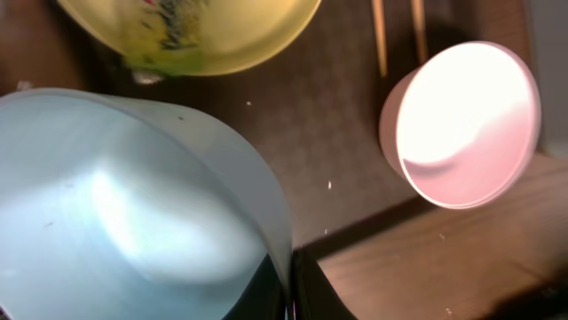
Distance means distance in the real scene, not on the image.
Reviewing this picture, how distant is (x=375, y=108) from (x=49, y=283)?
231mm

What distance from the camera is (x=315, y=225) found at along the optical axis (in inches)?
9.66

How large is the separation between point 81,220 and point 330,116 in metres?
0.177

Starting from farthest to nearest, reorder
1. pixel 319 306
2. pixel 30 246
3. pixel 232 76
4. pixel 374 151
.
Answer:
pixel 374 151 > pixel 232 76 > pixel 30 246 > pixel 319 306

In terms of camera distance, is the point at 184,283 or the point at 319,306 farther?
the point at 184,283

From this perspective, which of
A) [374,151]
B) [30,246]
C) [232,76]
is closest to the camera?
[30,246]

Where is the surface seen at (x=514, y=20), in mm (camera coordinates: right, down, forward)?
(205, -127, 257)

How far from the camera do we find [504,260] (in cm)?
29.7

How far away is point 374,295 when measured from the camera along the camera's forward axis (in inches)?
10.62

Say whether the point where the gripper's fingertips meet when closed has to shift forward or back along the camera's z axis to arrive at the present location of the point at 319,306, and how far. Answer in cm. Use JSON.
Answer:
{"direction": "back", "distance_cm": 3.7}

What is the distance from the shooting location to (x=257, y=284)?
0.232ft

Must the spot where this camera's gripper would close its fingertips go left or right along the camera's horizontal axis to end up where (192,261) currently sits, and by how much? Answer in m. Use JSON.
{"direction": "left", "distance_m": 0.043}

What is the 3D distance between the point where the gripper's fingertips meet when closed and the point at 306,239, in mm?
155

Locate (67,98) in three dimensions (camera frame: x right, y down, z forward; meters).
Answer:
(-0.074, -0.021, 0.097)

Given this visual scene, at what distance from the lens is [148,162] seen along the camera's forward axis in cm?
12.7

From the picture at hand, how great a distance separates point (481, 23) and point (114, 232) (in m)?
0.317

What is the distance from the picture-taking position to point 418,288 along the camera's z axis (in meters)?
0.279

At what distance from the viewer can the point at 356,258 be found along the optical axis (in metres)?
0.259

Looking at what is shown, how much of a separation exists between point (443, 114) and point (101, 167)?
0.254m

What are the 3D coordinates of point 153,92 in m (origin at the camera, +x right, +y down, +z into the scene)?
(-0.095, -0.048, 0.204)

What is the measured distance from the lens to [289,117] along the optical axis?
0.227m

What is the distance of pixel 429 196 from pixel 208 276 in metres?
0.163

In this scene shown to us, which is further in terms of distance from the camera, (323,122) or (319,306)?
(323,122)

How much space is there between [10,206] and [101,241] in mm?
36

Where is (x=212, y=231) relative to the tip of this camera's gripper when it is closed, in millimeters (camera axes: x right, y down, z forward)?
(-33, -2, 36)

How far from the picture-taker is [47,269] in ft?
0.384

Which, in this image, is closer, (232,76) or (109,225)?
(109,225)
